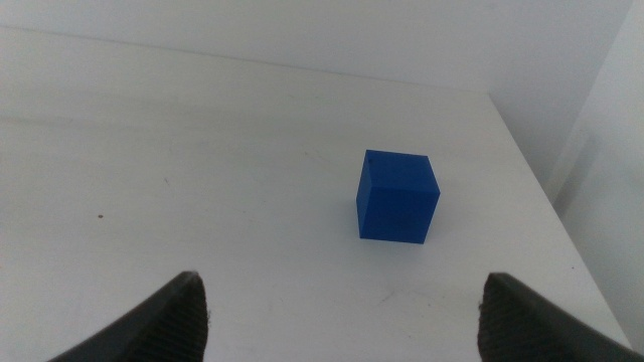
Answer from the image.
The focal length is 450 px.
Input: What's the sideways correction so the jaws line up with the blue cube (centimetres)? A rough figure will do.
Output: 5 centimetres to the right
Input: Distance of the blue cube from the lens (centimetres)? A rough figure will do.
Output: 33 centimetres
